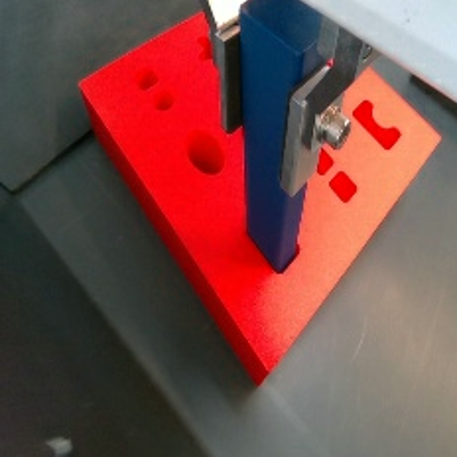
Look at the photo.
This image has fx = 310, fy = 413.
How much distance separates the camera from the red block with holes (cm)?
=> 25.4
